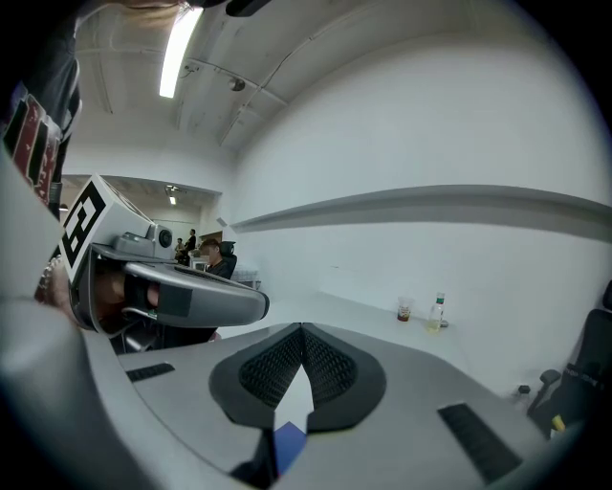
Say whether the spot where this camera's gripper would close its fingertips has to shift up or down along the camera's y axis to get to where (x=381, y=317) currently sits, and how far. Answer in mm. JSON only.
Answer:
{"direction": "down", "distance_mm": 309}

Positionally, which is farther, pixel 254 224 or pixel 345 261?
pixel 254 224

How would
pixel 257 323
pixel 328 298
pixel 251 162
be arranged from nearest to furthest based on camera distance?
pixel 257 323 → pixel 328 298 → pixel 251 162

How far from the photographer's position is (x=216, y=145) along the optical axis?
2.210 meters

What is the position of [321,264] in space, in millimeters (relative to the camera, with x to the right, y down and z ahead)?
(162, 98, 1219)

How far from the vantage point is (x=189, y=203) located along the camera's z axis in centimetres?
490.1

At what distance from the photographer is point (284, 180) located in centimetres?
139.0

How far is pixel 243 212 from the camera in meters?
2.106

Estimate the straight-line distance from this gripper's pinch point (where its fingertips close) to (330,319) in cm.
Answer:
69.2

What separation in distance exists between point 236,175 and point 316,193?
2239 mm

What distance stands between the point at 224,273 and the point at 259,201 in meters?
0.978

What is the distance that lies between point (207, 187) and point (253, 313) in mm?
3009

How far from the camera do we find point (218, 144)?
2.228 metres

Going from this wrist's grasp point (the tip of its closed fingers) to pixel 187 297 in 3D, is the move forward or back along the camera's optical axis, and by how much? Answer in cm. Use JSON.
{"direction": "back", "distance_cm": 2.6}

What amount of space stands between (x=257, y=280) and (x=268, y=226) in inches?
30.68

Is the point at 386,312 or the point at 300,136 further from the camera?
the point at 300,136

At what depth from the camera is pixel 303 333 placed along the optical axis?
9.8 cm

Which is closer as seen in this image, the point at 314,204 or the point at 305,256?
the point at 314,204

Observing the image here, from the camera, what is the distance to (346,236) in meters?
1.056

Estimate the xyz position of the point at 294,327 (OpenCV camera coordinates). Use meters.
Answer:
(-0.006, 0.054, 0.098)

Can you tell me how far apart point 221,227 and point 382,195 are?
10.814ft

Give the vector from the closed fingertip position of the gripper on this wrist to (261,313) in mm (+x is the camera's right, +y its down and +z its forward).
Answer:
(-27, -3, 8)

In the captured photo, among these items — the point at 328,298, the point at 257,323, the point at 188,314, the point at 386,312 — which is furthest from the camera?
the point at 328,298

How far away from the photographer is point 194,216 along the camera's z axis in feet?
17.048

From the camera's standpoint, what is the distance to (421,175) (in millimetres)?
577

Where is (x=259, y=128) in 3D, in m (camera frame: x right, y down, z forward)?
(-0.725, -2.102, 1.964)

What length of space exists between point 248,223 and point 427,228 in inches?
89.10
